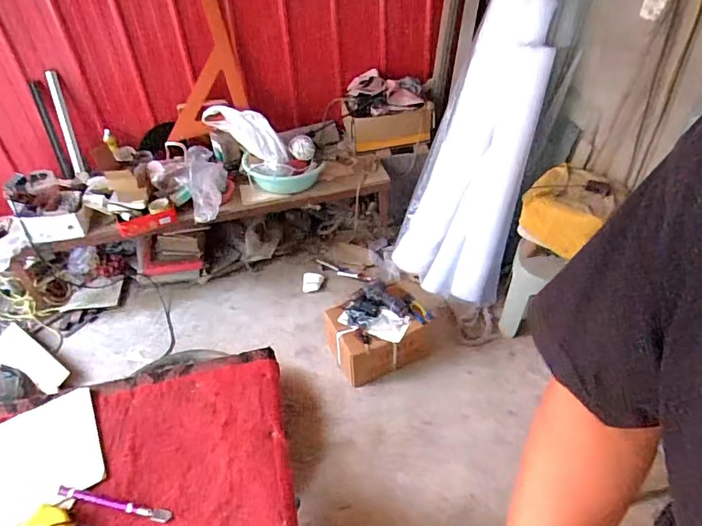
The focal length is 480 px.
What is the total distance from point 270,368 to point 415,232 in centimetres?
140.6

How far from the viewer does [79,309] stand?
2.146 metres

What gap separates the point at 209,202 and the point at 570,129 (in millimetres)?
1465

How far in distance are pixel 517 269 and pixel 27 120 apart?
235.9 cm

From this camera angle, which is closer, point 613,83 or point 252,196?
point 613,83

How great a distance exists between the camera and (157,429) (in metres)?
0.739

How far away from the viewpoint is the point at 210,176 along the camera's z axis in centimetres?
206.7

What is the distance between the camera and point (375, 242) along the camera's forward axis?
7.847ft

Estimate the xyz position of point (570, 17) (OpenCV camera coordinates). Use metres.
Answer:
(0.781, -0.876, 1.704)

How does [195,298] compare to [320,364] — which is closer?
[320,364]

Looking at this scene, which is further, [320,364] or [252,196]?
[252,196]

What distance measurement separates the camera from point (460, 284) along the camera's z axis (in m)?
2.054

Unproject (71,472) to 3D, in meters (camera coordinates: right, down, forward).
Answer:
(-0.396, 0.297, 0.683)

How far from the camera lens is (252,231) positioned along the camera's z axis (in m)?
2.362

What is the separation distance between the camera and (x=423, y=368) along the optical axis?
1794 mm

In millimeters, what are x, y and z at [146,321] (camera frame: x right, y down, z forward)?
(-898, 256, 2102)

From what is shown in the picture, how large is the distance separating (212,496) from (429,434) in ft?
3.545

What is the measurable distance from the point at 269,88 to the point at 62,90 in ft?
3.248

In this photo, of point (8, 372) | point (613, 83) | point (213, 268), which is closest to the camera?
point (8, 372)

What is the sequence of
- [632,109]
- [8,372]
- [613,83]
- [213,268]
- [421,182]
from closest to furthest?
1. [8,372]
2. [632,109]
3. [613,83]
4. [421,182]
5. [213,268]

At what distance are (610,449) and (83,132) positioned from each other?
244.3 centimetres

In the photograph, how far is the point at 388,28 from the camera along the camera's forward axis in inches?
91.97

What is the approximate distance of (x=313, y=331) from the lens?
6.330 ft
